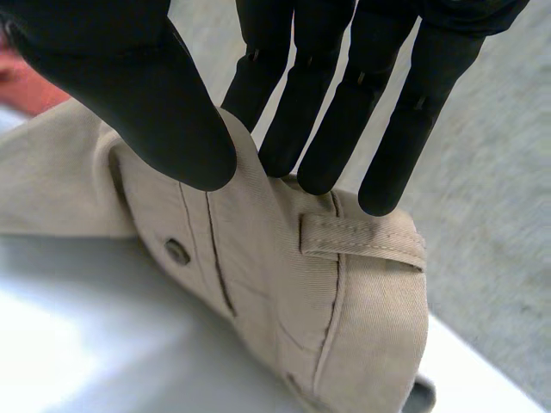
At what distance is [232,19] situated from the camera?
28.84 inches

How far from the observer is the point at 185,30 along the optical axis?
805 millimetres

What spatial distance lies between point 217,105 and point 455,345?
65.7cm

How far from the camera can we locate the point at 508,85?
1.669 feet

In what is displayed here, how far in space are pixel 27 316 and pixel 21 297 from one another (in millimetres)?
16

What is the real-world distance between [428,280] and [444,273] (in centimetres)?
3.0

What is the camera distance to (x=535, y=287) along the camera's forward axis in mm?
517

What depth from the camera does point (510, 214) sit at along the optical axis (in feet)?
1.72

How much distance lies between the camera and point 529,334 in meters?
0.53

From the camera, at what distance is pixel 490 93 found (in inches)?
20.50

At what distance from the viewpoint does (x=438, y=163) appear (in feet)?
1.86

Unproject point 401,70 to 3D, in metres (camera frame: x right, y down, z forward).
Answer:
(0.222, -0.229, 0.581)

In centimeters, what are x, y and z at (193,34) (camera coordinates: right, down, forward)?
(-18.6, -39.7, 79.2)

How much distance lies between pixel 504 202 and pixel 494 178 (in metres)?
0.04

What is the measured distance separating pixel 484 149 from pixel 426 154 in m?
0.08

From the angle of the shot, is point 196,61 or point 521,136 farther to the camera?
point 196,61

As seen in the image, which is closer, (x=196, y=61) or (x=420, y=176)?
(x=420, y=176)

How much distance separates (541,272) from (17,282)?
2.144ft

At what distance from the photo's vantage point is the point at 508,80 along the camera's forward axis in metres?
0.51

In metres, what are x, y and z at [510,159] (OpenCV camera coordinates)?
(0.366, -0.068, 0.516)

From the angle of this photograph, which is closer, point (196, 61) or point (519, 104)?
point (519, 104)
